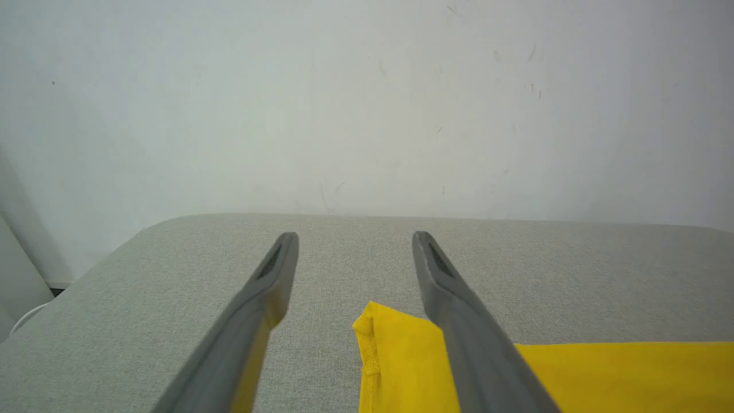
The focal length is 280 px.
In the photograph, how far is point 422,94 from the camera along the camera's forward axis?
52.0 cm

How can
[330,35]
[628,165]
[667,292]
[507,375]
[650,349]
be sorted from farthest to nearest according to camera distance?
[628,165], [330,35], [667,292], [650,349], [507,375]

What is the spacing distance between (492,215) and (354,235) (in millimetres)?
389

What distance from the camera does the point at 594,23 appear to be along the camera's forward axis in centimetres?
45.7

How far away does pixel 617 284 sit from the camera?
1.007ft

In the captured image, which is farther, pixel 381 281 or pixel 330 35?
pixel 330 35

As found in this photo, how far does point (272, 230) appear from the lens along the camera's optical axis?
43.6 cm

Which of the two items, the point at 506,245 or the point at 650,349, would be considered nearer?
the point at 650,349

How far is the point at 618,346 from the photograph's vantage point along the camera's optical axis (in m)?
0.225

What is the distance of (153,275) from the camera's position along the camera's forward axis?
1.109 ft

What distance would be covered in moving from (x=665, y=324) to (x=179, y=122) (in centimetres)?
76.7

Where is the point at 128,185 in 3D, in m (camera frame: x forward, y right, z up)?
(0.626, -0.534, 0.031)

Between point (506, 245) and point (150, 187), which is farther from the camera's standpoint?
point (150, 187)

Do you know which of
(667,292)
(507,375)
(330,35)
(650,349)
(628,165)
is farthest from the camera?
(628,165)

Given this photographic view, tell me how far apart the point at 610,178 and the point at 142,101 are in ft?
3.188

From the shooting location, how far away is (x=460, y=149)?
0.573 m

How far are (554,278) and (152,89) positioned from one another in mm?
710

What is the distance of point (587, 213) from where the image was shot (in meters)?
0.643

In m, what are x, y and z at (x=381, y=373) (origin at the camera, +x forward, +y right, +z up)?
(0.213, 0.012, -0.132)

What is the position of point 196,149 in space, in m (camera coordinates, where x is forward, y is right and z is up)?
(0.580, -0.347, 0.103)

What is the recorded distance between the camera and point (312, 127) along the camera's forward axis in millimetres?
555

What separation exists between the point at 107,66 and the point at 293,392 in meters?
0.639

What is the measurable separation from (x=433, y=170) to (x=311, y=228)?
0.969 ft
